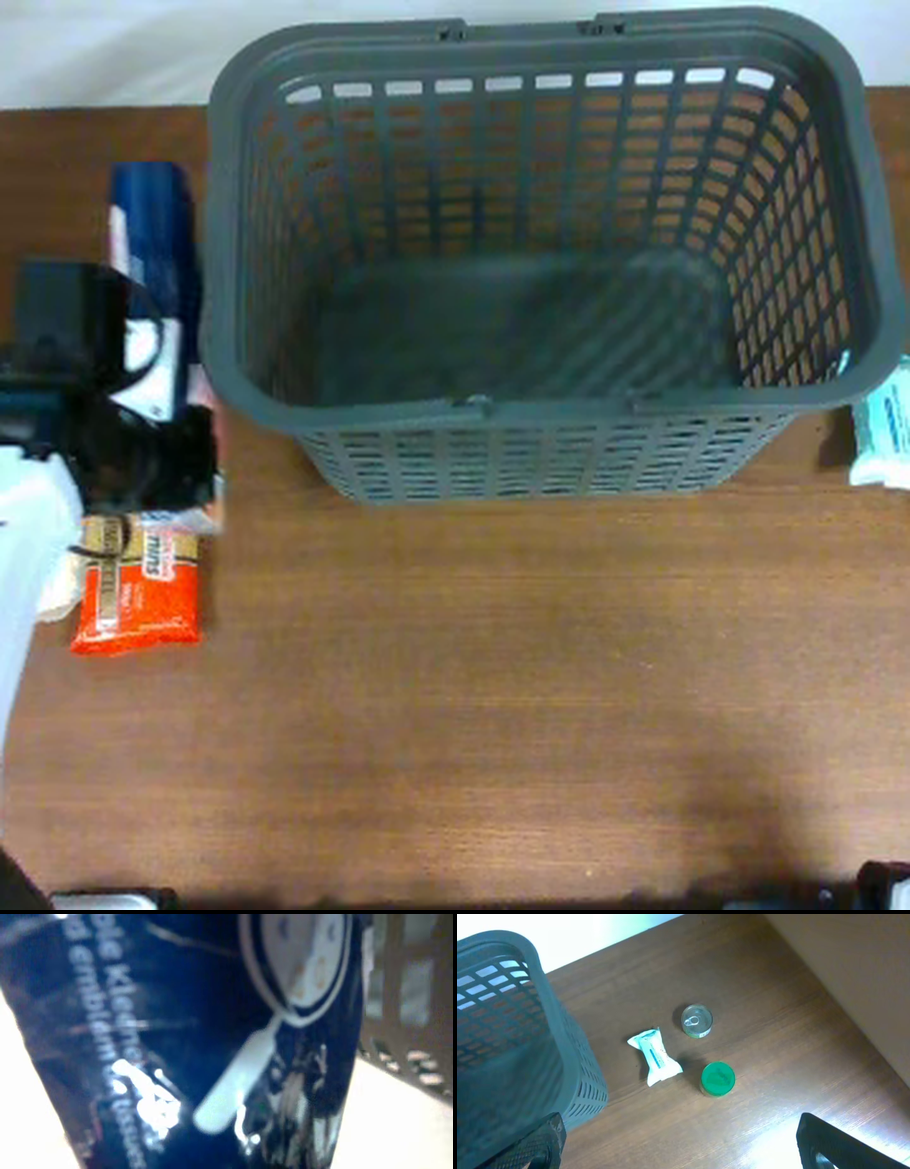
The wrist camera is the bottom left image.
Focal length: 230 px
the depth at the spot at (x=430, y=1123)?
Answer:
27.0 cm.
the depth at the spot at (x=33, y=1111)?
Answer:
21.4 cm.
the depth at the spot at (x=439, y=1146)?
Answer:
27.5 cm.
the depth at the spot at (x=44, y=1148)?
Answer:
22.4 cm.
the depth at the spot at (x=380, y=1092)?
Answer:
25.8 cm.
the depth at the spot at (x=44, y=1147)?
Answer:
22.4 cm.
